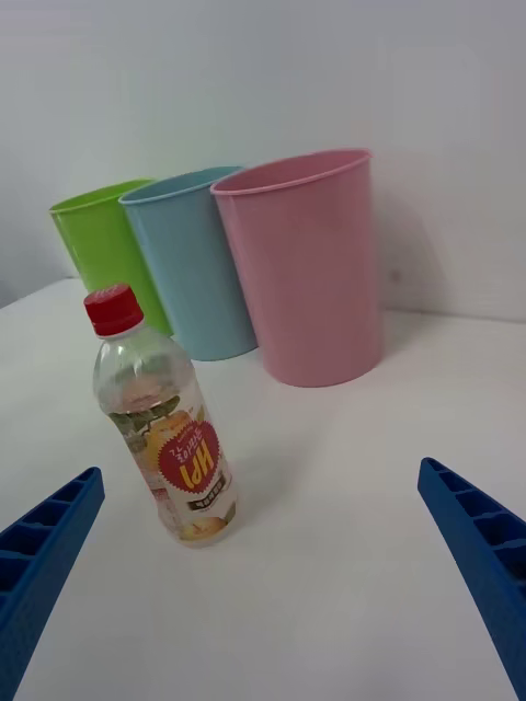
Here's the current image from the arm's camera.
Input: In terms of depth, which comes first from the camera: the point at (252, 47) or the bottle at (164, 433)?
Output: bottle at (164, 433)
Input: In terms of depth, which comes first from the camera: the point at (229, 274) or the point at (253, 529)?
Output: point at (253, 529)
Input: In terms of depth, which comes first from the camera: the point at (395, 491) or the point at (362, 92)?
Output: point at (395, 491)
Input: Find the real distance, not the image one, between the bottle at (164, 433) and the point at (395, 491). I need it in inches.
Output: 7.6
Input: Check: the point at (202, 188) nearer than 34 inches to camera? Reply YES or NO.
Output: YES
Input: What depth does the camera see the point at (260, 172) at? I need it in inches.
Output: 19.8
